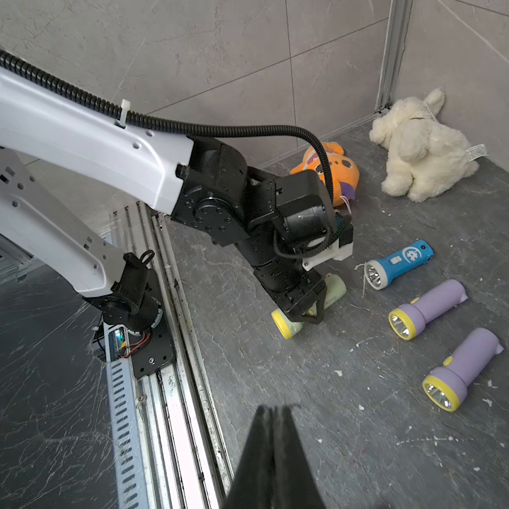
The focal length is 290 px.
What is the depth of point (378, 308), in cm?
48.0
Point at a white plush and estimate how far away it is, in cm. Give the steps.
Location: (429, 163)
Edges: (401, 99), (437, 195)
Apparent size = sqrt((437 - 401)**2 + (195 - 99)**2) = 103 px
Real size ~ 21.0 cm
Distance = focal length * real size / apparent size = 290 * 21.0 / 103 = 59.1 cm
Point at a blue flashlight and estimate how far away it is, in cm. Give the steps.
Location: (383, 269)
Edges: (366, 279), (430, 247)
Apparent size = sqrt((430 - 366)**2 + (279 - 247)**2) = 72 px
Real size ~ 12.0 cm
Distance = focal length * real size / apparent size = 290 * 12.0 / 72 = 48.3 cm
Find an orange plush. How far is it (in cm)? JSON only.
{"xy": [344, 168], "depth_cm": 55.2}
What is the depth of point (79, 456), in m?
0.425
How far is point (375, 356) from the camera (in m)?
0.439
